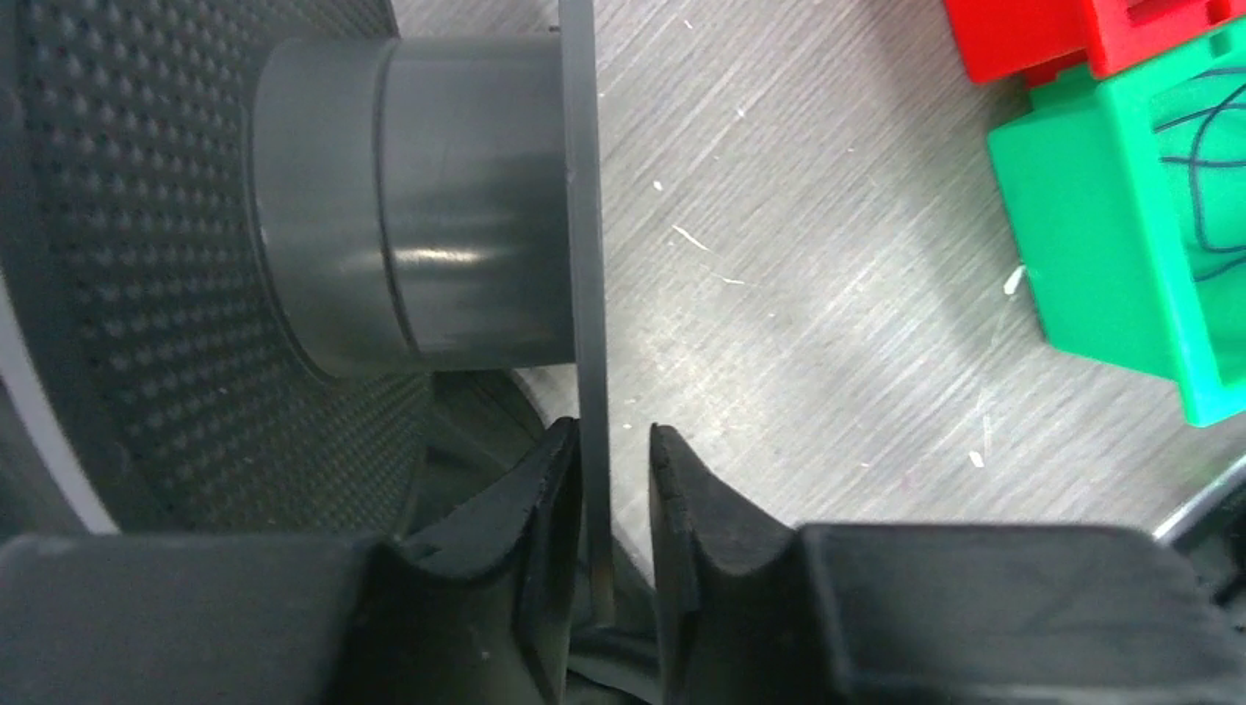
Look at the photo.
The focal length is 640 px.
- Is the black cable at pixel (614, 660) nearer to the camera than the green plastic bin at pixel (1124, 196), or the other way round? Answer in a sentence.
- Of the green plastic bin at pixel (1124, 196) and the black cable at pixel (614, 660), nearest the camera position is the green plastic bin.
